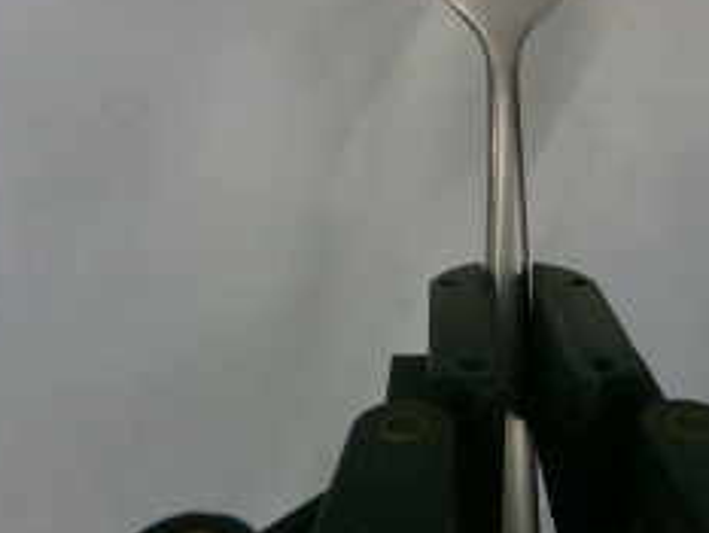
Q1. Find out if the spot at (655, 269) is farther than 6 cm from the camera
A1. Yep

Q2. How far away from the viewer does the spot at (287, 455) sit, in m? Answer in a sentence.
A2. The camera is separated from the spot at (287, 455) by 0.149 m.

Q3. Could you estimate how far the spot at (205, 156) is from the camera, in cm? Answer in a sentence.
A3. Measured from the camera, the spot at (205, 156) is 15.5 cm away.

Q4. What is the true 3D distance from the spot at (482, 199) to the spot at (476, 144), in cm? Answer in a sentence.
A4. The distance of the spot at (482, 199) from the spot at (476, 144) is about 1.3 cm.

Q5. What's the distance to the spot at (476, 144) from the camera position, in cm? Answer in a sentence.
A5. Along the camera's viewing axis, the spot at (476, 144) is 15.2 cm out.

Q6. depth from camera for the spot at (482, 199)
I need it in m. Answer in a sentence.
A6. The spot at (482, 199) sits 0.151 m from the camera.

